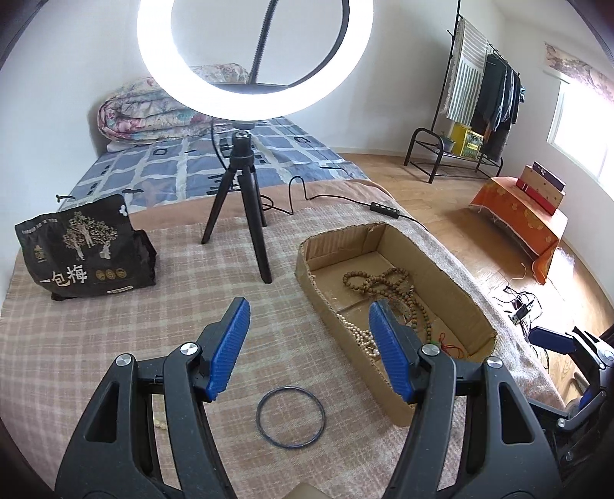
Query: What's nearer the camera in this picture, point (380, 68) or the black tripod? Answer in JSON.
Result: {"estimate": "black tripod"}
